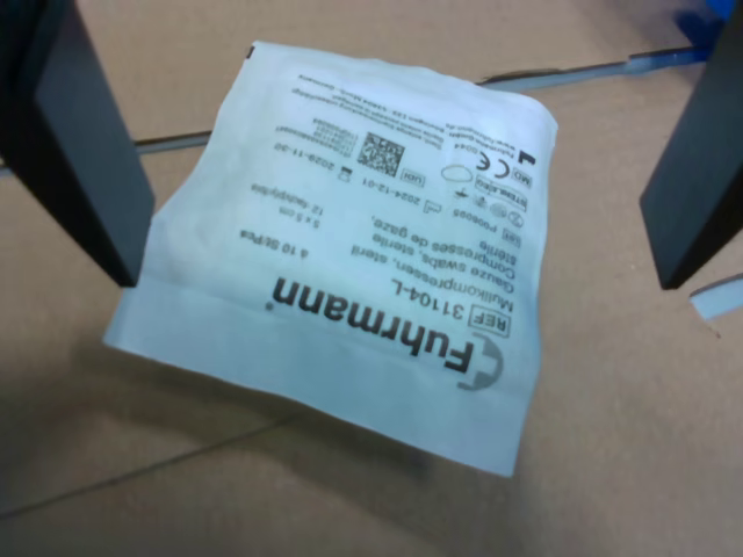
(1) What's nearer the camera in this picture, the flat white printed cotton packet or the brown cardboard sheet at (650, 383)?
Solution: The flat white printed cotton packet
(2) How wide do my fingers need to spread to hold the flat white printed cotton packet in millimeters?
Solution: 69 millimetres
